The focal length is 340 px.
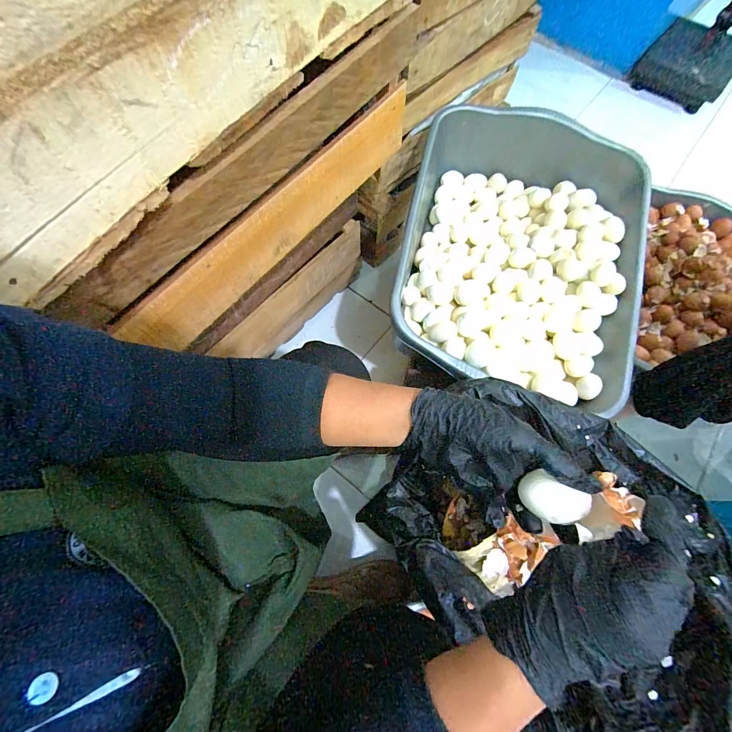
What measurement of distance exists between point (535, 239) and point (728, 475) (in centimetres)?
70.9

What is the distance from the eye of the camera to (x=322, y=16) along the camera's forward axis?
1.068ft

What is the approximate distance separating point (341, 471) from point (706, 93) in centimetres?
189.2

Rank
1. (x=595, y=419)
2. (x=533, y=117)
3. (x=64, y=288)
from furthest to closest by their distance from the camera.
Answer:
(x=533, y=117) → (x=595, y=419) → (x=64, y=288)

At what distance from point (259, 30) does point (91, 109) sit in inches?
6.12

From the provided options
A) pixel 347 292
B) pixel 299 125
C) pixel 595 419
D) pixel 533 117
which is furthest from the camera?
pixel 347 292

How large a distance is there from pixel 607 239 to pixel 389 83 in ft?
1.664

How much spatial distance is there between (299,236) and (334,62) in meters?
0.210

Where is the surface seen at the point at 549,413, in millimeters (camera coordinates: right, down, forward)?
(228, 59, 421)

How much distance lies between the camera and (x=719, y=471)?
2.570 feet

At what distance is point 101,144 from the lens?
24.4cm

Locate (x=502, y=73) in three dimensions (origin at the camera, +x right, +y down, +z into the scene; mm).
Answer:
(330, -710, 821)

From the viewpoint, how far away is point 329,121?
404mm

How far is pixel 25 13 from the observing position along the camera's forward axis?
0.597 feet

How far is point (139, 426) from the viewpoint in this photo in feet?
0.957

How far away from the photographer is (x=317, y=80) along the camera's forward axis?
36.2cm

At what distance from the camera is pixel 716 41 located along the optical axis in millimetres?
1216

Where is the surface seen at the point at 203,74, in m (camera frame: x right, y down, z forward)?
(-0.130, -0.234, 0.272)

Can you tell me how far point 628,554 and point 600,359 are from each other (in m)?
0.522

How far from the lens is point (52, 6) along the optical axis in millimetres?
189

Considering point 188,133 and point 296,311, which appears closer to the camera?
point 188,133

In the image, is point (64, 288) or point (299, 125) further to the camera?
point (299, 125)

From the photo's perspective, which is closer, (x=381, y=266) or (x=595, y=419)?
(x=595, y=419)
